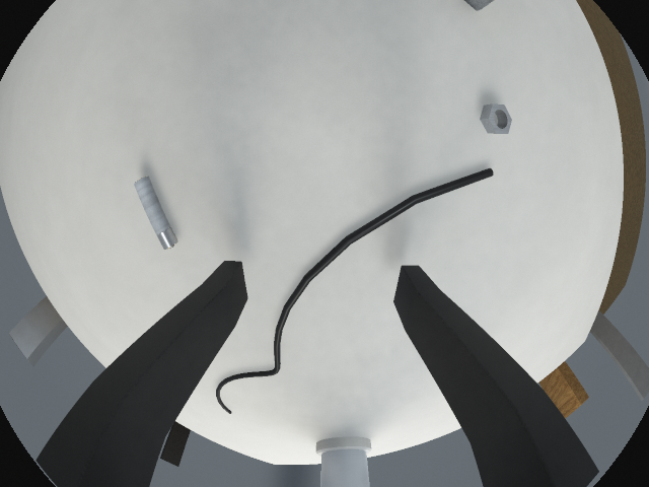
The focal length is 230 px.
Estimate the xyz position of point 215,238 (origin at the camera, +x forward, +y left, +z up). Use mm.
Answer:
(117, 62, 3)

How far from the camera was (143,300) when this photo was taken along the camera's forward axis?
14.1cm

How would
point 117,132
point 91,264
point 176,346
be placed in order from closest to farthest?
point 176,346, point 117,132, point 91,264

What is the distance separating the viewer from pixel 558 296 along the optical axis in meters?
0.142

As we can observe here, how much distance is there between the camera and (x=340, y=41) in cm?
7.5

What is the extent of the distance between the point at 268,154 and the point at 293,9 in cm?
7.9

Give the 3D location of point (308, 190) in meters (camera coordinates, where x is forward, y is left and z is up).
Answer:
(0.107, 0.008, 0.026)

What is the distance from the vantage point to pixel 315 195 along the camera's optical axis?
0.108 metres

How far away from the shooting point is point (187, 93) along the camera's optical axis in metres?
0.083

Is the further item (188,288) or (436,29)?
(188,288)

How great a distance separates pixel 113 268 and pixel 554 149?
348 mm

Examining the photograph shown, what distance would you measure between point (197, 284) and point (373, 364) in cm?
14.7

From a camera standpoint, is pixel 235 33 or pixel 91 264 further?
pixel 91 264

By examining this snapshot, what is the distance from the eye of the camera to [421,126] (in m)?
0.092

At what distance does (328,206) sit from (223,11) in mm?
125

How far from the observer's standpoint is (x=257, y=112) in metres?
0.090

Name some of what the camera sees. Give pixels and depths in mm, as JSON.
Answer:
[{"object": "nut", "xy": [500, 116], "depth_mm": 82}, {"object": "battery", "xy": [155, 212], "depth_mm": 101}]

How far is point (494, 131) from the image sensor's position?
0.083m
